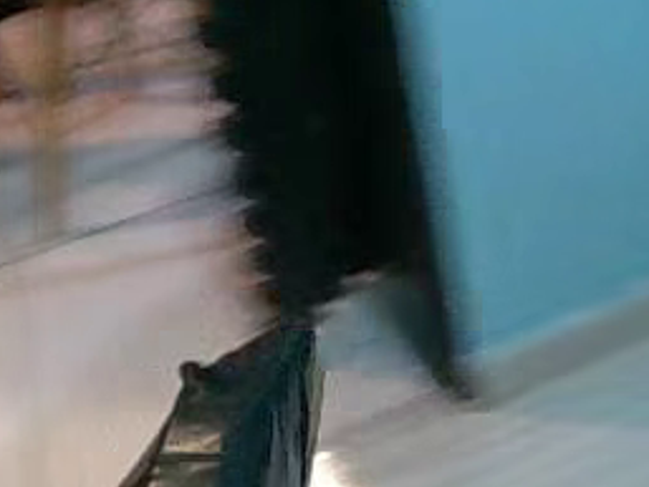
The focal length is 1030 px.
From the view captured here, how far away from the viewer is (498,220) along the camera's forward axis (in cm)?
92.2

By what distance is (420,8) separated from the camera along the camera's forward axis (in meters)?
0.795

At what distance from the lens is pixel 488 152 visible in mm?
875

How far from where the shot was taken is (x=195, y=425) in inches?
3.25

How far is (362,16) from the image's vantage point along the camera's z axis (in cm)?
86.8
